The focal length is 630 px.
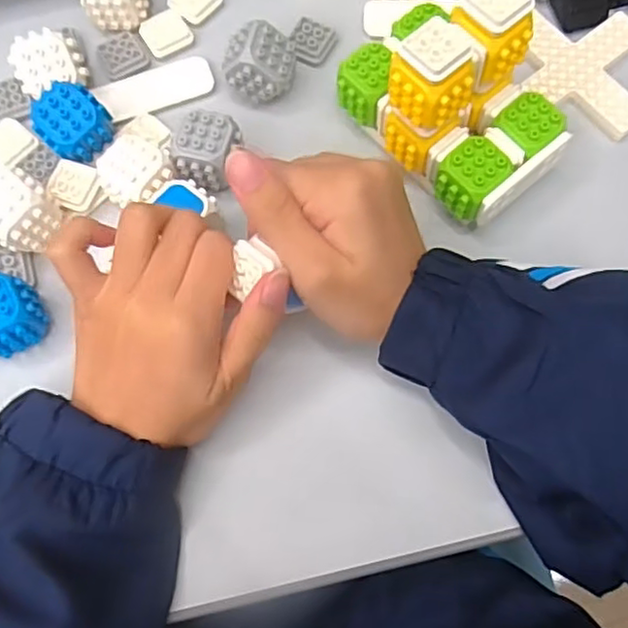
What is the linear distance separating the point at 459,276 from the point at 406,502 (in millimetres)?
125

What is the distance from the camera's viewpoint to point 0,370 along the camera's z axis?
351mm

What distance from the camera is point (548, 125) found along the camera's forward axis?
13.20 inches

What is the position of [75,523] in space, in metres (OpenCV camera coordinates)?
(-0.104, 0.092, 0.276)

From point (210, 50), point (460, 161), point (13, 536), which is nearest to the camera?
point (13, 536)

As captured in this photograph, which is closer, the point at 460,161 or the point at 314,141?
the point at 460,161

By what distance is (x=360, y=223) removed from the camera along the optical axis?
0.891 ft

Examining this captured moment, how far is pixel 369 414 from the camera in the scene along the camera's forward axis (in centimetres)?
34.1

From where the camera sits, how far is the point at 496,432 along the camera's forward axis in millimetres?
276

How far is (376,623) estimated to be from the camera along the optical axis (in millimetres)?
368

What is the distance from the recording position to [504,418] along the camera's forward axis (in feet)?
0.90

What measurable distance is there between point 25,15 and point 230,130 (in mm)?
195

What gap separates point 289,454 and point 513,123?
213 millimetres

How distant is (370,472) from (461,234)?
0.14m

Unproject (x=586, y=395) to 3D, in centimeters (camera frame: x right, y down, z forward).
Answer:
(11.8, 3.6, 26.6)

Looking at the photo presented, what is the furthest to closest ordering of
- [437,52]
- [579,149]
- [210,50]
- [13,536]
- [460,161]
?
[210,50], [579,149], [460,161], [437,52], [13,536]

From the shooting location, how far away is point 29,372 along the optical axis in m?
0.35

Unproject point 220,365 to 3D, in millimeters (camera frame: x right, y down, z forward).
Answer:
(-41, 24, 286)

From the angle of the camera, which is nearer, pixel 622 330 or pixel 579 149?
pixel 622 330

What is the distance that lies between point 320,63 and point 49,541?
308mm

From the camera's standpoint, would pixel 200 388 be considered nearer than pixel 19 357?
Yes

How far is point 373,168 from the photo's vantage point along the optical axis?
0.916 feet

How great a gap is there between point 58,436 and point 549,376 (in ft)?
0.72
